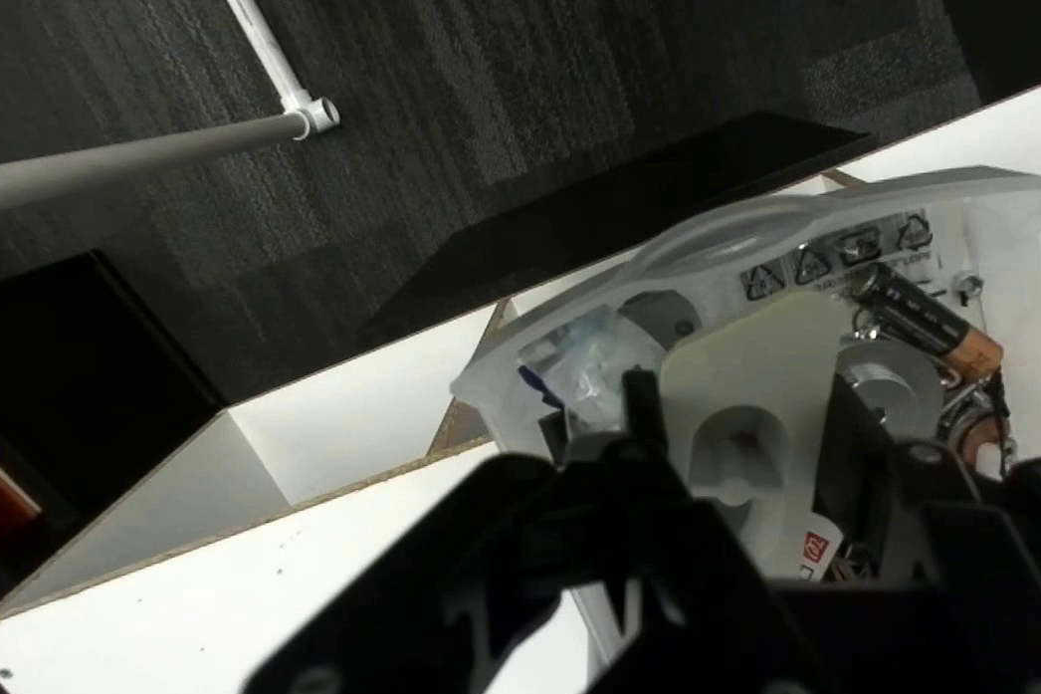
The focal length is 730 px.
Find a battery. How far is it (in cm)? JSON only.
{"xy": [909, 312], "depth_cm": 21.4}
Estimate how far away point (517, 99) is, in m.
1.07
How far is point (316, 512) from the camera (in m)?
0.39
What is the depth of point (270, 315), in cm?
119.5
